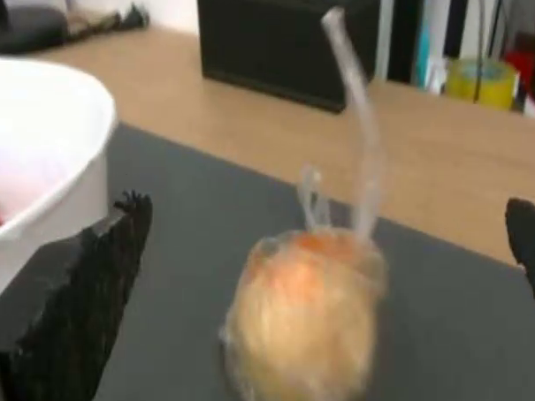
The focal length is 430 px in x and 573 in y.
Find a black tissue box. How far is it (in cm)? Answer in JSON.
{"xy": [286, 33], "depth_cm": 48.6}
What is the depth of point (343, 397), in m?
0.223
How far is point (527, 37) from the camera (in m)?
2.417
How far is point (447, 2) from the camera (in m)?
1.149
